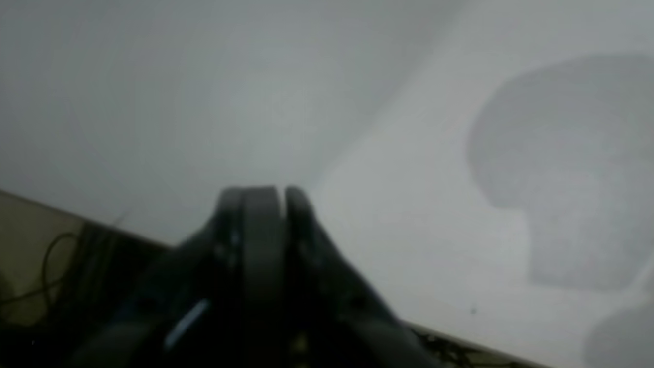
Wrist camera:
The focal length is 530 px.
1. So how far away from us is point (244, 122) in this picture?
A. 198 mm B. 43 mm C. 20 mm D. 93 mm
A.
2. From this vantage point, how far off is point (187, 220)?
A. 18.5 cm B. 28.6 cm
A.
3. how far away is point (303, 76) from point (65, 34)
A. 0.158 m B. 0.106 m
B.
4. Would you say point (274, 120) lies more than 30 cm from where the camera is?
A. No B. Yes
A.
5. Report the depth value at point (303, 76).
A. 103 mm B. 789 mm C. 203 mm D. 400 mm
C.
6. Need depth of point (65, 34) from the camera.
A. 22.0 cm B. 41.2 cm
A.
